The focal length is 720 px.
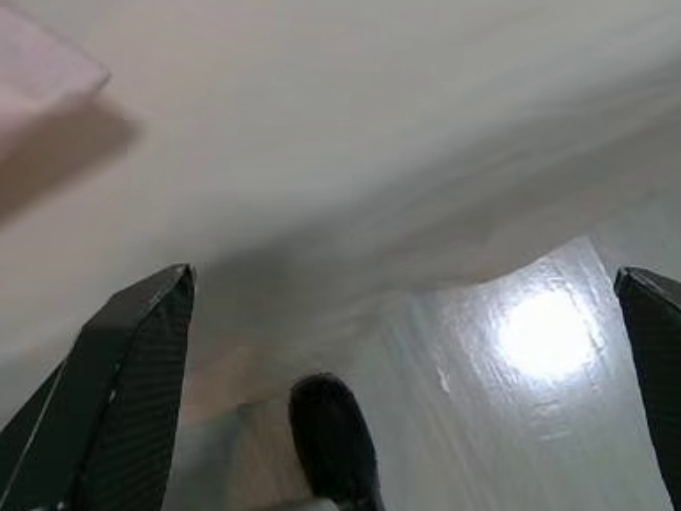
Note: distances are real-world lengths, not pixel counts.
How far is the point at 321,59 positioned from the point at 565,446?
53.5 cm

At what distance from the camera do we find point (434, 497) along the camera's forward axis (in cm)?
71.2

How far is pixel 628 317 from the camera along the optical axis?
11.1 cm

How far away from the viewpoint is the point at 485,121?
28.9 centimetres

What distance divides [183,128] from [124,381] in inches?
8.33

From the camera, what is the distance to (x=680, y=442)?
0.09 m

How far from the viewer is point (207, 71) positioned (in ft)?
0.93

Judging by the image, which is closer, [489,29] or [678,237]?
[489,29]

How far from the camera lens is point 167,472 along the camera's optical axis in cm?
9.6

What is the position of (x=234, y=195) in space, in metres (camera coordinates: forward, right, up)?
(0.280, -0.042, 0.024)

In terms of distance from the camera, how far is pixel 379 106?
10.95 inches

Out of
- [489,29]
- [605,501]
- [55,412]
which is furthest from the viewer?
[605,501]

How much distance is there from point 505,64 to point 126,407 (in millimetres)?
234

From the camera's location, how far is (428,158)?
0.29m

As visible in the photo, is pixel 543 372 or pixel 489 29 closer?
pixel 489 29

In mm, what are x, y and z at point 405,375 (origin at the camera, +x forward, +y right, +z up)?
(728, 65, -118)

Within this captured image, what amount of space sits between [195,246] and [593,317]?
523mm

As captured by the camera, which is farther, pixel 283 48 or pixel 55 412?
pixel 283 48

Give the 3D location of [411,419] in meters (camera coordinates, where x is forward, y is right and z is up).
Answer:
(0.722, 0.070, -0.160)

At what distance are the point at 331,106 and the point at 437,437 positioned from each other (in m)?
0.51

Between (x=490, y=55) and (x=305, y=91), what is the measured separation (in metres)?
0.07

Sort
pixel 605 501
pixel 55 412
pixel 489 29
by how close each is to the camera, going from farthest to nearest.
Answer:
pixel 605 501, pixel 489 29, pixel 55 412

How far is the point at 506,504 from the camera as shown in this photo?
2.292 feet
